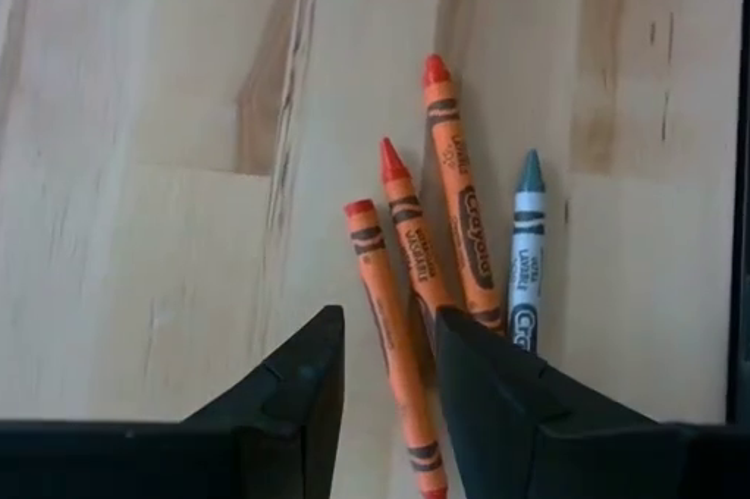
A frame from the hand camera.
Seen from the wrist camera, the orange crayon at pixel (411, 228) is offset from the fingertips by 0.7 cm right.
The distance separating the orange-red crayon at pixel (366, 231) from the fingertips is 3.4 cm.
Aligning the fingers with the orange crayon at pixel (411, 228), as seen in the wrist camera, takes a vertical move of 1.5 cm up.
